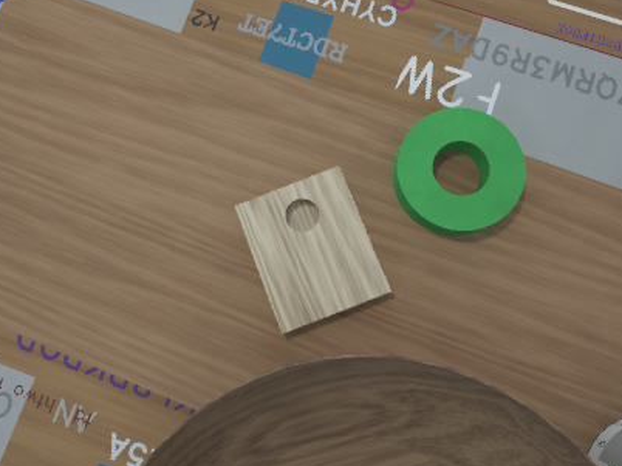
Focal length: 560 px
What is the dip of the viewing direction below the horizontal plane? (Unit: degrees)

81

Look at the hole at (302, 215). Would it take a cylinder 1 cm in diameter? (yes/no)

Yes.

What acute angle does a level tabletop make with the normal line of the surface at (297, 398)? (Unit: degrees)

43

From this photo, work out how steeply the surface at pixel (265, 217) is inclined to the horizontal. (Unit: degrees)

0

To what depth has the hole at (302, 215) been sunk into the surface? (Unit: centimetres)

1

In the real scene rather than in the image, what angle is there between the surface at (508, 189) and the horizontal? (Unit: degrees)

0

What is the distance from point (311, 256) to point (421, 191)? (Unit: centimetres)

7

